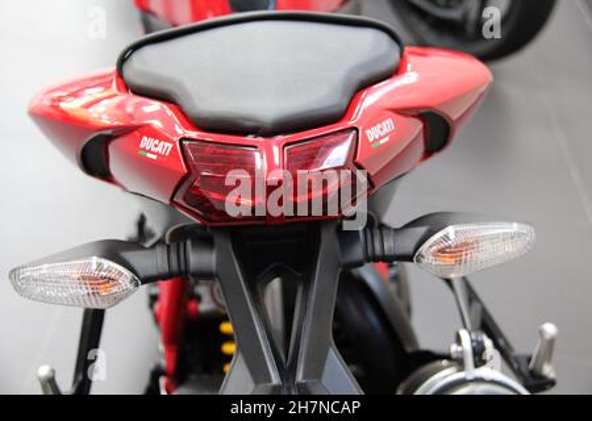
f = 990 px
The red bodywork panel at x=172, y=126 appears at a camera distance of 86.4 centimetres.
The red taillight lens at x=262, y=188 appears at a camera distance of 84.5 centimetres.
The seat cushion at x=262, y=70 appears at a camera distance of 87.9 centimetres.
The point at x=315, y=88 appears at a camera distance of 86.8 centimetres.
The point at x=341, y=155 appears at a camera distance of 85.5 centimetres.
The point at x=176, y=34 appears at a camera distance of 93.8 centimetres.
